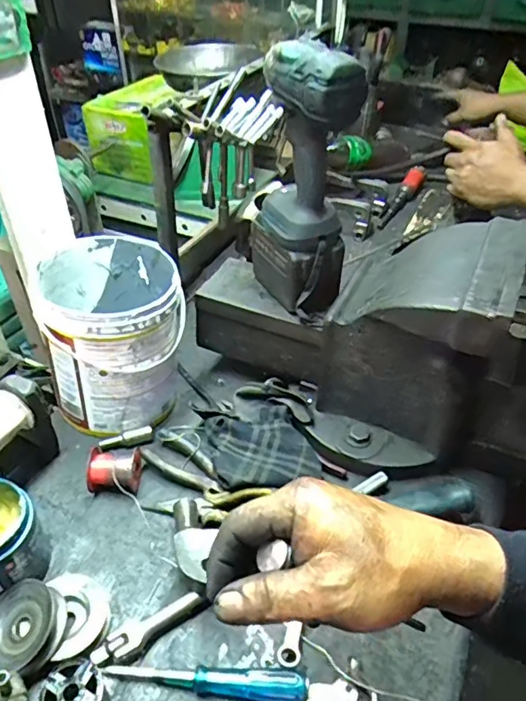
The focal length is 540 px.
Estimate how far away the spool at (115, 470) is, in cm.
65.6
